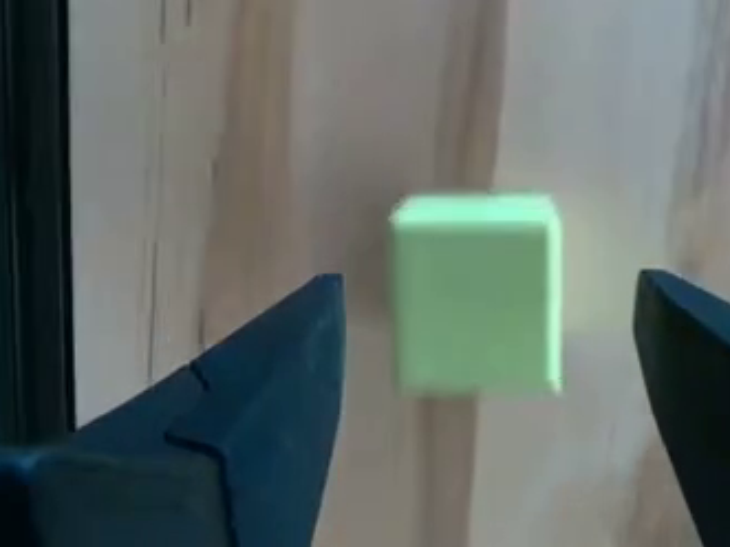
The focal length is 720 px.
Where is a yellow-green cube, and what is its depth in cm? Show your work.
Location: (477, 285)
Opposite edges: (393, 294), (559, 294)
Span in the image = 559 − 393 = 166 px
Physical span ≈ 2.9 cm
Distance = focal length × physical span ÷ span in the image = 720 × 2.9 ÷ 166 = 12.6 cm
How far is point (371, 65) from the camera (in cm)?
14.7
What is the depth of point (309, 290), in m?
0.098
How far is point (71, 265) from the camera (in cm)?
15.9
